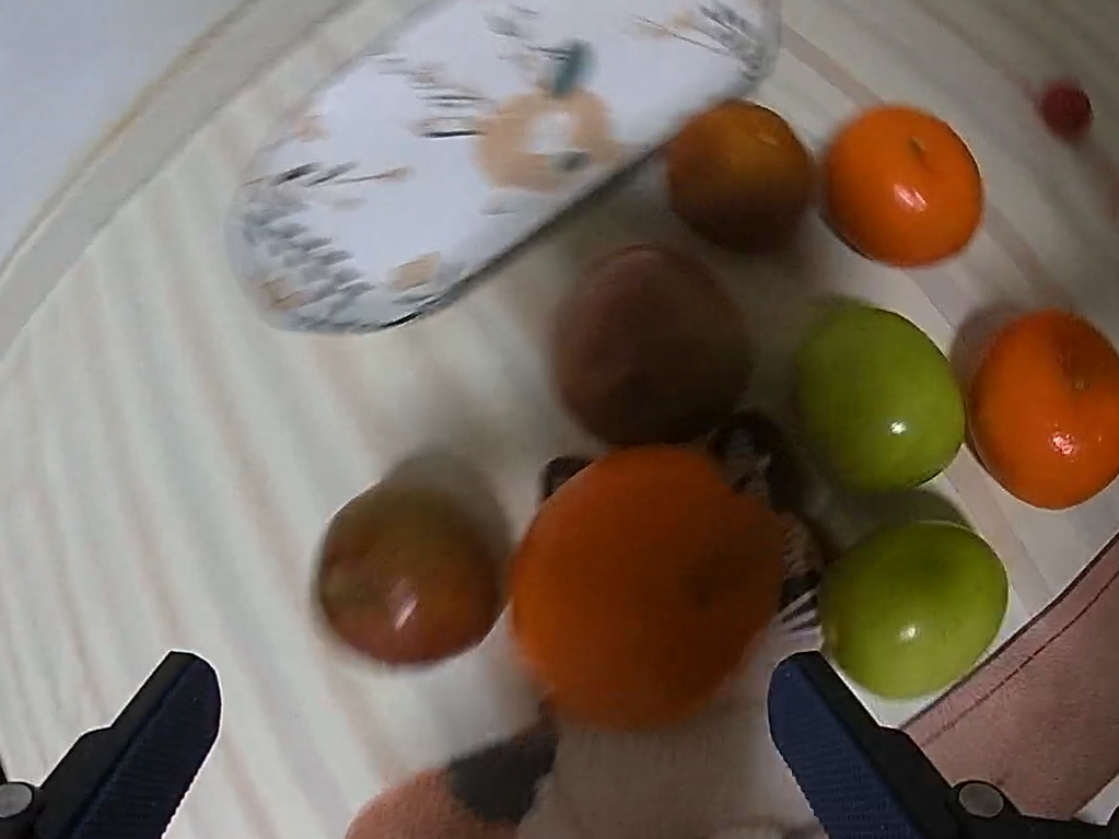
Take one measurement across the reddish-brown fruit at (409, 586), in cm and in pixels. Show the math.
True span ≈ 6.4 cm
Edges: (409, 484), (409, 664)
Span in pixels = 664 - 484 = 180 px
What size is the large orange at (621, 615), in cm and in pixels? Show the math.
True span ≈ 8.3 cm
Edges: (552, 707), (724, 478)
Span in pixels = sqrt((724 - 552)^2 + (707 - 478)^2) = 286 px
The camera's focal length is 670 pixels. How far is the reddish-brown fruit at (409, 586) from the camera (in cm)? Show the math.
Depth = focal length * true span / span in pixels = 670 * 6.4 / 180 = 23.8 cm
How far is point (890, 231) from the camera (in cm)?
19.2
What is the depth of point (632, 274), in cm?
21.0
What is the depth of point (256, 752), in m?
0.287
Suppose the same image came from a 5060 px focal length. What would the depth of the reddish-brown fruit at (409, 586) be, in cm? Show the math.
Depth = focal length * true span / span in pixels = 5060 * 6.4 / 180 = 179.9 cm
